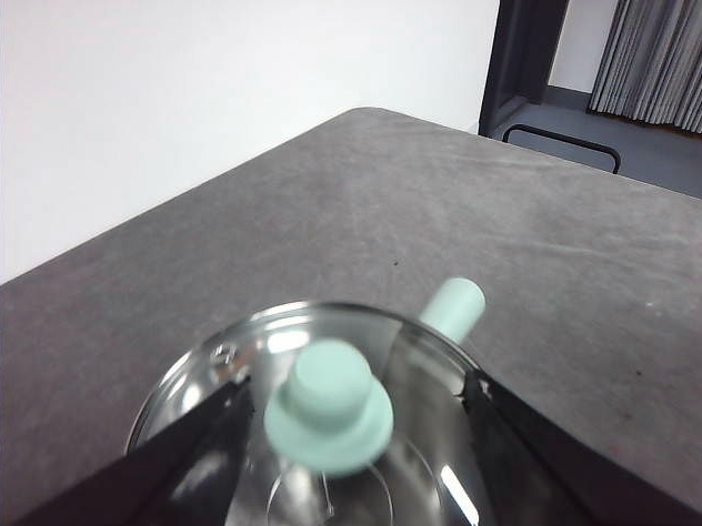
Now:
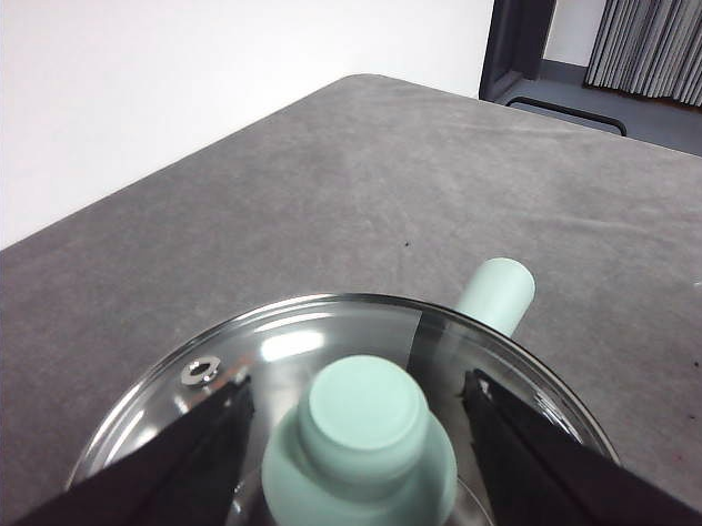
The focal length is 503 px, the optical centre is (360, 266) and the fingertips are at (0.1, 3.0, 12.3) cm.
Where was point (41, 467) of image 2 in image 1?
[84, 440]
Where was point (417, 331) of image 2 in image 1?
[385, 333]
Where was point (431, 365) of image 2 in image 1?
[393, 358]
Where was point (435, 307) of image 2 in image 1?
[399, 315]
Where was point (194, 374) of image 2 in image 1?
[220, 356]
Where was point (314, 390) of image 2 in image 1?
[301, 363]
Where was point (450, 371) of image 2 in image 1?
[406, 363]
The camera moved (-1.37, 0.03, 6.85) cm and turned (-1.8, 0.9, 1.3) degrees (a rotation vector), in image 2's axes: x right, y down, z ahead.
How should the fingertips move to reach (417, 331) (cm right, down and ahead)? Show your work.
Match in image 1: (385, 333)
Lens distortion: small
With the camera's turn undone = (385, 333) rotated by (1.8, -0.9, -1.3) degrees = (378, 316)
Disparity in x = 378 - 417 = -39 px
Pixels from centre = 378 - 360 = 18 px
Depth = (focal length * move right - pixels from centre * move ahead) / disparity = (503 * (-1.37) - 18 * 6.85) / (-39) = (-689.11 - 123.3) / (-39) = -812.41 / (-39) = 20.8 cm
Right of the camera = (x - centre x) * depth / focal length = (417 - 360) * 20.8 / 503 = 2.4 cm
Down from the camera = (y - centre y) * depth / focal length = (331 - 266) * 20.8 / 503 = 2.7 cm
Offset = (right, down, depth) - fingertips = (2.4, 2.7, 20.8) - (0.1, 3.0, 12.3) = (2.3, -0.3, 8.5) cm
Would the fingertips close on that exact spot? no
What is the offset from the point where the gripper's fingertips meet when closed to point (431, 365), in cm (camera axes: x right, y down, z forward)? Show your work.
Match in image 1: (393, 358)
Lens distortion: small
With the camera's turn undone = (393, 358) rotated by (1.8, -0.9, -1.3) degrees = (387, 341)
Disparity in x = 387 - 431 = -44 px
Pixels from centre = 387 - 360 = 27 px
Depth = (focal length * move right - pixels from centre * move ahead) / disparity = (503 * (-1.37) - 27 * 6.85) / (-44) = (-689.11 - 184.95) / (-44) = -874.06 / (-44) = 19.9 cm
Right of the camera = (x - centre x) * depth / focal length = (431 - 360) * 19.9 / 503 = 2.8 cm
Down from the camera = (y - centre y) * depth / focal length = (365 - 266) * 19.9 / 503 = 3.9 cm
Offset = (right, down, depth) - fingertips = (2.8, 3.9, 19.9) - (0.1, 3.0, 12.3) = (2.7, 0.9, 7.6) cm
Would the fingertips close on that exact spot? no
